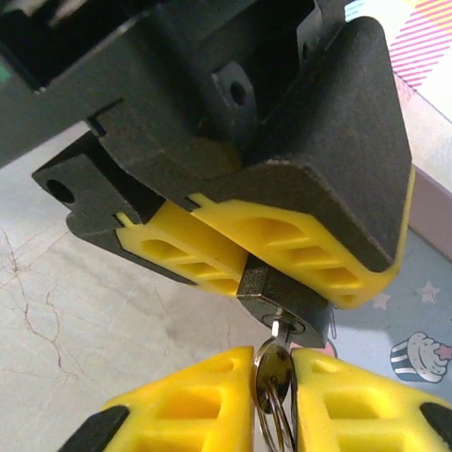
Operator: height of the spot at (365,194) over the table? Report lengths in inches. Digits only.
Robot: 5.5
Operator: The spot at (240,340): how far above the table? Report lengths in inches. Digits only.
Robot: 0.0
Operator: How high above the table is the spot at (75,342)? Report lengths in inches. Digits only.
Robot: 0.0
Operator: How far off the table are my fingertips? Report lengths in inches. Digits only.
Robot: 3.5
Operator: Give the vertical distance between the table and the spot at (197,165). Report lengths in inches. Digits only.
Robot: 5.5
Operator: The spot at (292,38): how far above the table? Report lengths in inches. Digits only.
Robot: 6.0
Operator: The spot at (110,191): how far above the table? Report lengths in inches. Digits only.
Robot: 4.7
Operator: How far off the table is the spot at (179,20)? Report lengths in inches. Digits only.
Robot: 6.1
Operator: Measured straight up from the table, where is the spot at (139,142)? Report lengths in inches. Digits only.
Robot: 5.5
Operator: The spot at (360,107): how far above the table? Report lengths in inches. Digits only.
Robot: 5.9
